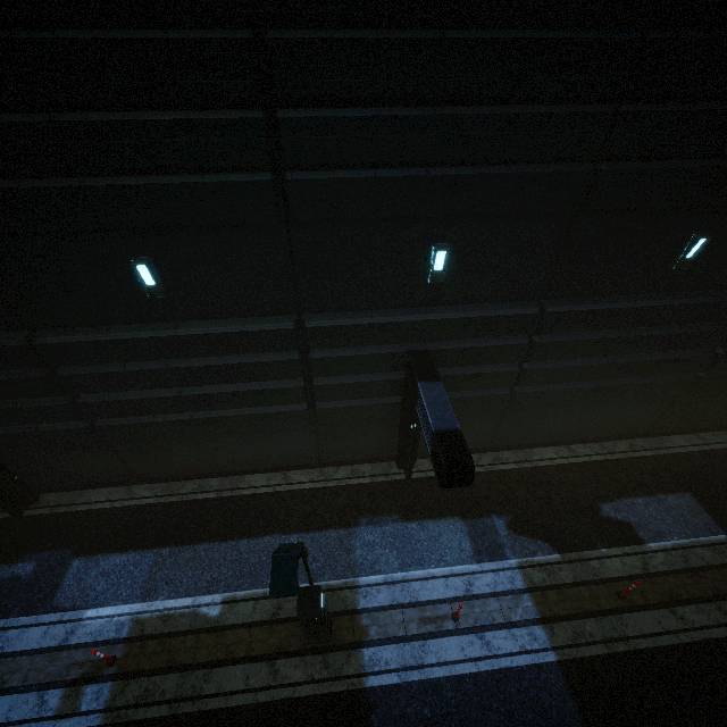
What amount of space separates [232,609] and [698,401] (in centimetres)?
1591

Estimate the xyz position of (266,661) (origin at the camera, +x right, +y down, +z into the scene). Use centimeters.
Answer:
(-226, 695, 847)

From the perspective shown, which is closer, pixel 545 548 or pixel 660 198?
pixel 660 198

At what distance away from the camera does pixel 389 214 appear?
7047mm

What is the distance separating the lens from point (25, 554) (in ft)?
33.6

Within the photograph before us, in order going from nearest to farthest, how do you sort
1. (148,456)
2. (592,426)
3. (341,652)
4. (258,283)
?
(258,283), (341,652), (148,456), (592,426)

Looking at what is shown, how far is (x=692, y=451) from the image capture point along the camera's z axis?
42.1 ft

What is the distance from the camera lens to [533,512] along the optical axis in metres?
11.1

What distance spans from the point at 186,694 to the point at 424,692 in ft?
17.2

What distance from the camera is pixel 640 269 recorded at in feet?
28.7

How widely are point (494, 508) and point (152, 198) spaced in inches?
464

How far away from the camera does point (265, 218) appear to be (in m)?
6.86

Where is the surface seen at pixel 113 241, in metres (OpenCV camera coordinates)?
(-4.85, -2.36, 7.04)

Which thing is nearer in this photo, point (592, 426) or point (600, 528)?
point (600, 528)

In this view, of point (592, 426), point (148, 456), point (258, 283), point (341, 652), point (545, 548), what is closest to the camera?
point (258, 283)

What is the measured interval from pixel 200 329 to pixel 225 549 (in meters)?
6.39

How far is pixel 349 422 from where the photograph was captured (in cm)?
1122

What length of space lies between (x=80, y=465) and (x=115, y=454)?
123 centimetres

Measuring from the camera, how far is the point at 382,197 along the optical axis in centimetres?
683

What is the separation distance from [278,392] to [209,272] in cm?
359

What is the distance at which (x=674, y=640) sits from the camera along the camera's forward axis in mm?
8734

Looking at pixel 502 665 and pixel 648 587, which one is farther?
pixel 648 587

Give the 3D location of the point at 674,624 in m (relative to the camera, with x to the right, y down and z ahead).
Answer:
(7.67, 6.44, 8.98)
